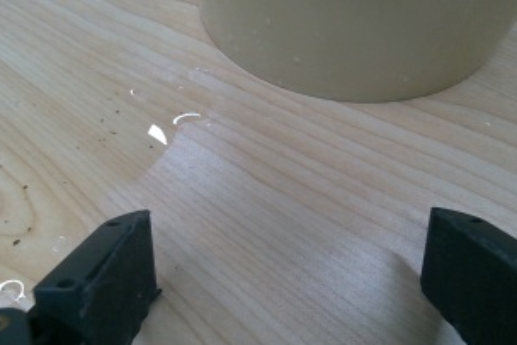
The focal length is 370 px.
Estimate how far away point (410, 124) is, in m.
0.13
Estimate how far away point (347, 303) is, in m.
0.10
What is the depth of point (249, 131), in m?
0.13
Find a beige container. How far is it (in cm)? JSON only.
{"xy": [342, 50], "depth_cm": 11.9}
